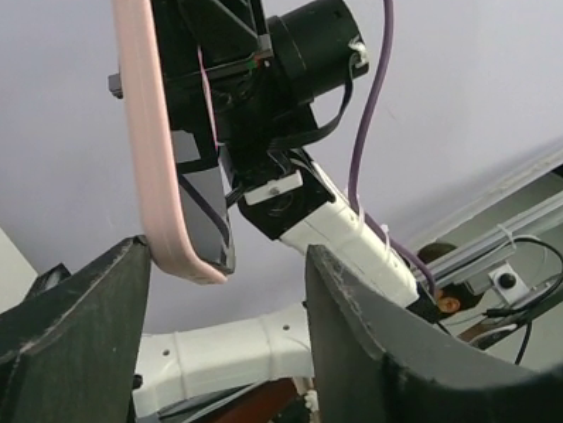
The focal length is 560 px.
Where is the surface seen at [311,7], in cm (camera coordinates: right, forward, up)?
(1.9, 34.3, 12.7)

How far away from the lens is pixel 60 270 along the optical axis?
0.798 metres

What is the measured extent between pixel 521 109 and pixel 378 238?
0.524 m

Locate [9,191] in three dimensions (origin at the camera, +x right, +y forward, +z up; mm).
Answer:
(-383, 754, 28)

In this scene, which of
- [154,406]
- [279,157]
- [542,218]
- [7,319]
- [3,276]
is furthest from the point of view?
[542,218]

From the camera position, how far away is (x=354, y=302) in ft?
0.332

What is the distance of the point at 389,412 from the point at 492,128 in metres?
0.895

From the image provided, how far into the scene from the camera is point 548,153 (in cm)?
92.5

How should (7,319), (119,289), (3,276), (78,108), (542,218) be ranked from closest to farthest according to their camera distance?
(7,319) < (119,289) < (3,276) < (78,108) < (542,218)

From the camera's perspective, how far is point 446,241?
3.115 feet

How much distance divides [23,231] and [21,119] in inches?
6.43

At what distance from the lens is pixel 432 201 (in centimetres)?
91.2

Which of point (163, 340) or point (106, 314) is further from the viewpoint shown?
point (163, 340)

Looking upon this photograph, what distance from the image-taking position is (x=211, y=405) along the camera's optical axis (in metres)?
0.870

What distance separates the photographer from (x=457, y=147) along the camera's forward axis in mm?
886

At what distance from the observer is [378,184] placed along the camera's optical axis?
880 millimetres

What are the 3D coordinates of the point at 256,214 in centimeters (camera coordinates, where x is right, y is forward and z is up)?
(-1.8, 39.6, -0.2)

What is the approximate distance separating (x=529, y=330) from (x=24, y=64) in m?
0.712

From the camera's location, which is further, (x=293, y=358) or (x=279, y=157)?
(x=293, y=358)

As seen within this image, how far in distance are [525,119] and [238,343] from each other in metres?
0.614

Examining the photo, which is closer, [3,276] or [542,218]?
[3,276]

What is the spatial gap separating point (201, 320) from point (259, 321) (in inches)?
13.85

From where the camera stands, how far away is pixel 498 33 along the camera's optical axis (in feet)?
2.715
